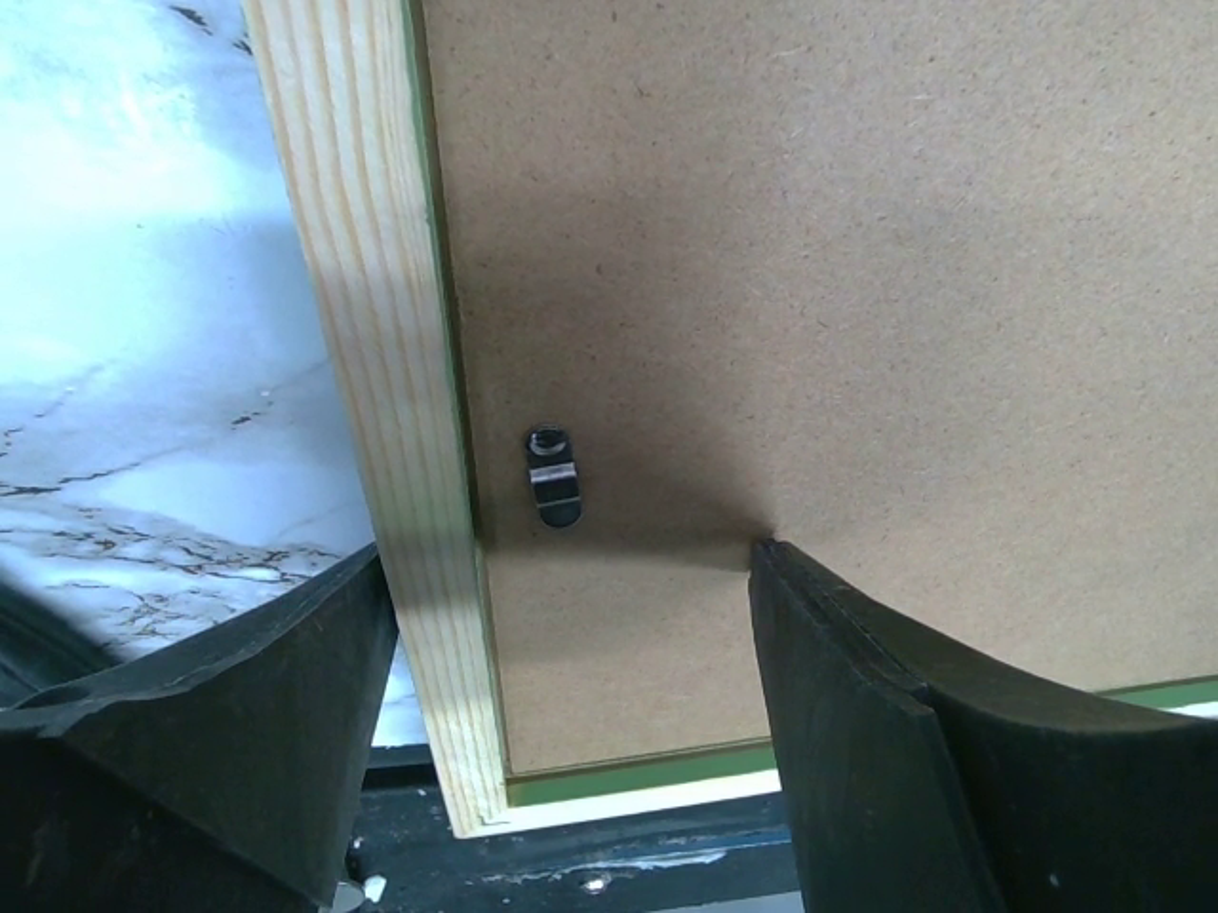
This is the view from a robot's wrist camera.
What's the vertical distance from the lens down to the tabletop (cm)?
10.4 cm.
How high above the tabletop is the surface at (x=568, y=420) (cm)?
0.0 cm.
